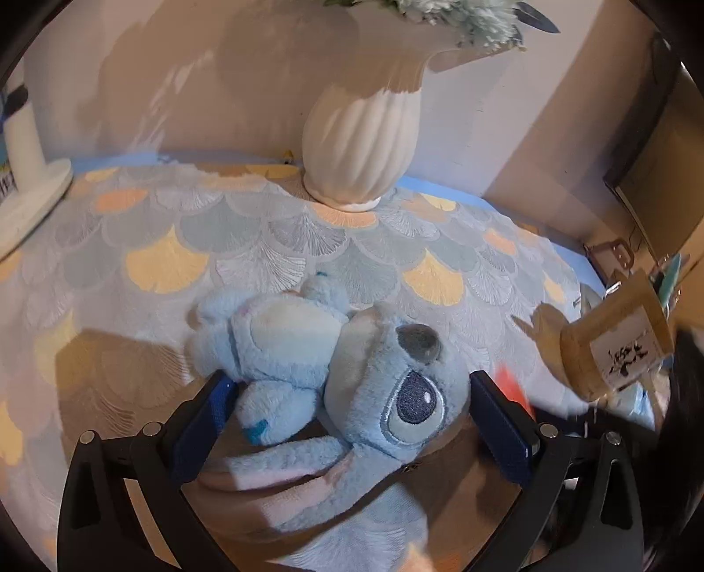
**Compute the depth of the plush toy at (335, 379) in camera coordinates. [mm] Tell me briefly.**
Depth: 95 mm.

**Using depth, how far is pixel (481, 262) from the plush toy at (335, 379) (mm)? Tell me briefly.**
Approximately 194 mm.

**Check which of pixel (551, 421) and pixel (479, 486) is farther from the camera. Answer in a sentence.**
Pixel (551, 421) is more distant.

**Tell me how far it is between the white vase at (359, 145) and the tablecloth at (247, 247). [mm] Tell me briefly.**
Just about 99 mm.

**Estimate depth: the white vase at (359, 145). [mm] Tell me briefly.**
162 mm.

